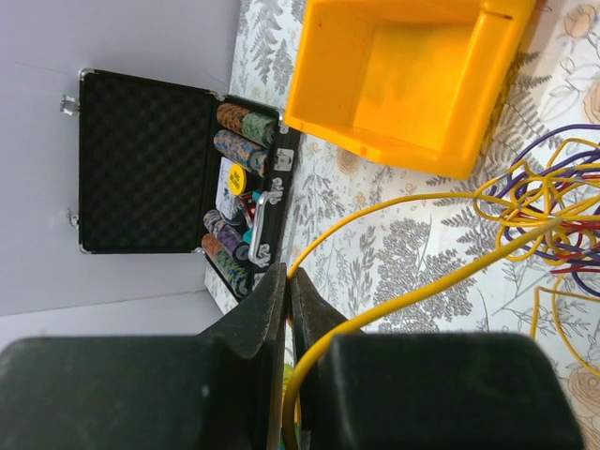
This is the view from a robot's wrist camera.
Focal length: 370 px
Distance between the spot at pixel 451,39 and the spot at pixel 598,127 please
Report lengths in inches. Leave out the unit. 5.1
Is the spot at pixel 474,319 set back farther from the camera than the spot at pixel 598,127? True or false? true
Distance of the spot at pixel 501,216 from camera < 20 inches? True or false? true
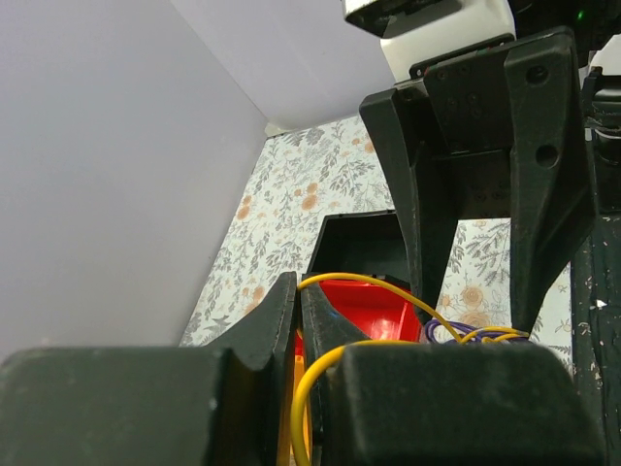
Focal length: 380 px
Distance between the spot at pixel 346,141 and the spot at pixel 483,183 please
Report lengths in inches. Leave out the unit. 26.9
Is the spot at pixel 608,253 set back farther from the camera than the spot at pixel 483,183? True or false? true
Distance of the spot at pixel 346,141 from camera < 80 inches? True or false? true
